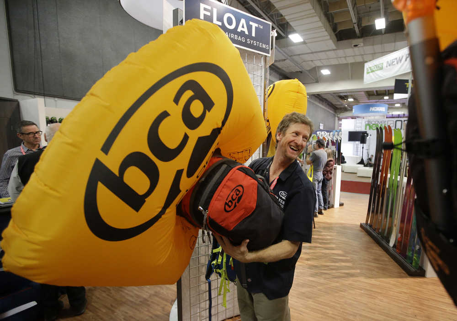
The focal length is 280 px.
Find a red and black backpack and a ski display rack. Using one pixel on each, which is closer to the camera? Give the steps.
Red and black backpack: pixel (234, 204), depth ≈ 115.4 cm
Ski display rack: pixel (393, 204), depth ≈ 391.3 cm
Comparison: 115.4 < 391.3
Closer to the camera: red and black backpack
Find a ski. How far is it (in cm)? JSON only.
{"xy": [393, 184], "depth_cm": 396.2}
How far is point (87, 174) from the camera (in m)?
0.963
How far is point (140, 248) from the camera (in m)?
1.062
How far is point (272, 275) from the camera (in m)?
1.577
